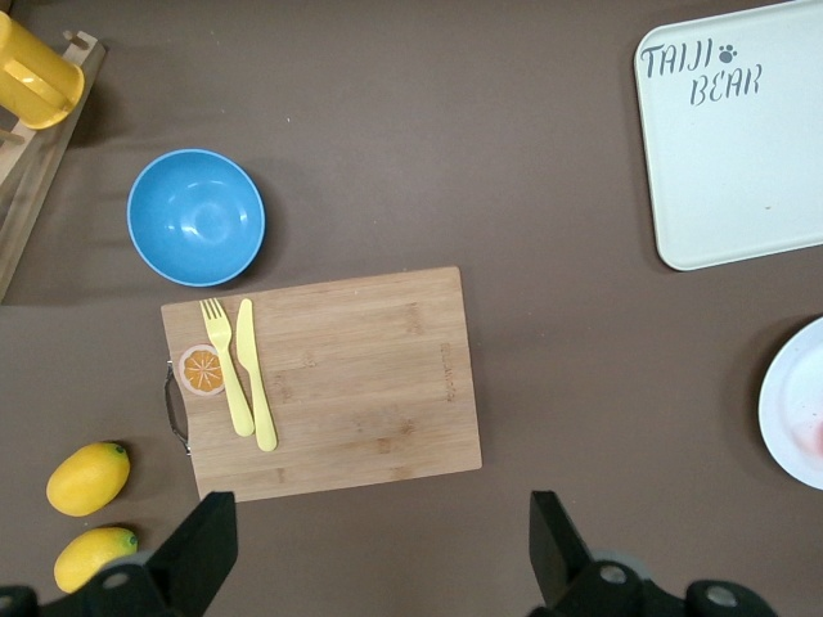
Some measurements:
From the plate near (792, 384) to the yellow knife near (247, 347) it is 638 mm.
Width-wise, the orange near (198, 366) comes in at 45 mm.
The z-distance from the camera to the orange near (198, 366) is 550 mm.
